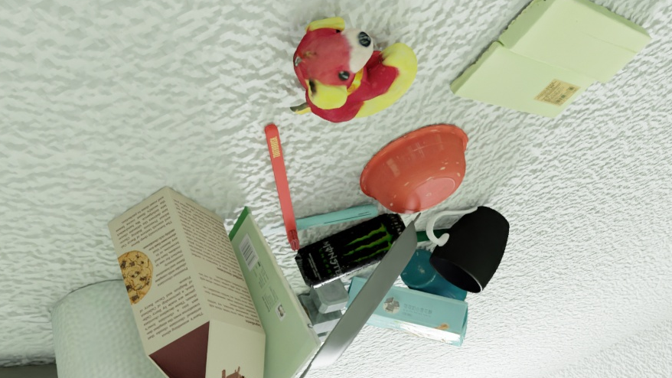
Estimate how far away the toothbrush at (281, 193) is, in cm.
70.3
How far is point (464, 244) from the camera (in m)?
0.90
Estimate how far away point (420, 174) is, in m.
0.75
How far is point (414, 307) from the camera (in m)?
0.99
